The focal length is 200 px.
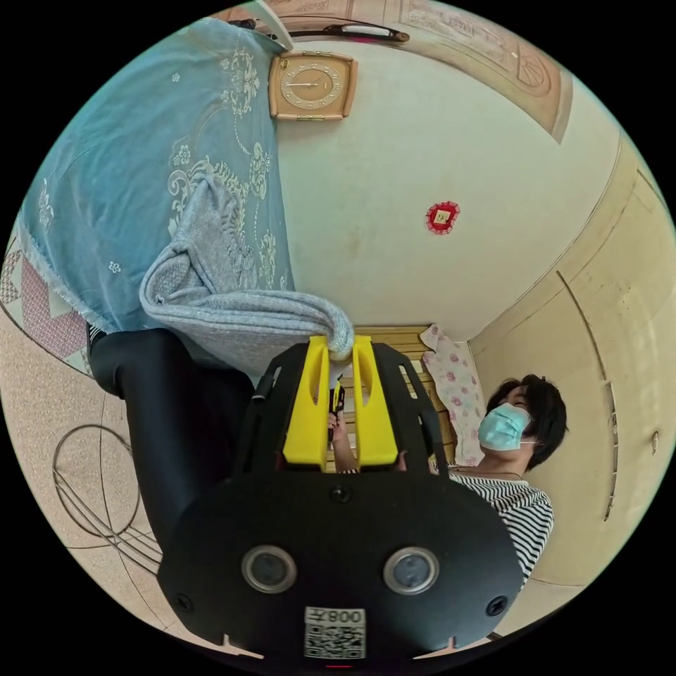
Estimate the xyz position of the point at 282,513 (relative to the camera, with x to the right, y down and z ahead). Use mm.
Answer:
(-16, 48, 41)

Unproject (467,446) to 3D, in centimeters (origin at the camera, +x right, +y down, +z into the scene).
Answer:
(99.7, 81.5, 121.8)

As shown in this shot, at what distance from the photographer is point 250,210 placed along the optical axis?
0.42 m

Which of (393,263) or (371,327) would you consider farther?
(371,327)

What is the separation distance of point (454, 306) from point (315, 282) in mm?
1227

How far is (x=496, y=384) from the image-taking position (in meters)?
1.76

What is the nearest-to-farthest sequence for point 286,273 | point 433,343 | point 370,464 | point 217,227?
point 370,464
point 217,227
point 286,273
point 433,343

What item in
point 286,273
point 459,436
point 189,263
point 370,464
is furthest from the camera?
point 459,436

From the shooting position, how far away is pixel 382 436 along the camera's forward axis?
6.8 centimetres

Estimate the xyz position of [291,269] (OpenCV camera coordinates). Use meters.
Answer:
(-0.296, -0.441, 1.138)

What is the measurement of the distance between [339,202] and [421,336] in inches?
52.77

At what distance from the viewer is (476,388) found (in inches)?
60.68

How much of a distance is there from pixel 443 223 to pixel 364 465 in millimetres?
1186

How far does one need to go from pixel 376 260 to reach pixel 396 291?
0.35m

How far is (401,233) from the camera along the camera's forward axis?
94.3cm

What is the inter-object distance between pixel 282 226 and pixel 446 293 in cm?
127.8

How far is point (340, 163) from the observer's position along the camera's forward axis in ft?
2.00

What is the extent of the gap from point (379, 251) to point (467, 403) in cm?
137.7

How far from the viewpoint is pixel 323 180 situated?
2.210ft

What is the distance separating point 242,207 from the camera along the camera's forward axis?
372 mm

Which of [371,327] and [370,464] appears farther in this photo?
[371,327]

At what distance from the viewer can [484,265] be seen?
1109 mm

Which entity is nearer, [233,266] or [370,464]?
[370,464]
